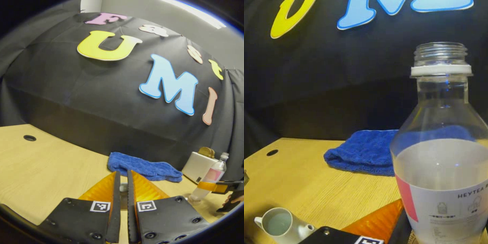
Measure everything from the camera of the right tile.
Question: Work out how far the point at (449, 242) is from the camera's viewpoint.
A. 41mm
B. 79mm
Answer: B

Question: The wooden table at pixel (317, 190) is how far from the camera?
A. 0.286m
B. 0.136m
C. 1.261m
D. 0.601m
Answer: A

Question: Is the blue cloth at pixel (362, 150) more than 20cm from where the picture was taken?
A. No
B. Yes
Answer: B

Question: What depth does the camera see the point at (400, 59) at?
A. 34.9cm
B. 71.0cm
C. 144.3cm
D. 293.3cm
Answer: A

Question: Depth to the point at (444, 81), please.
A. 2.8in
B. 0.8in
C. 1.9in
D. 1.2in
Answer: A

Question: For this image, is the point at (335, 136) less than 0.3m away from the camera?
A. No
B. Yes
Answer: A

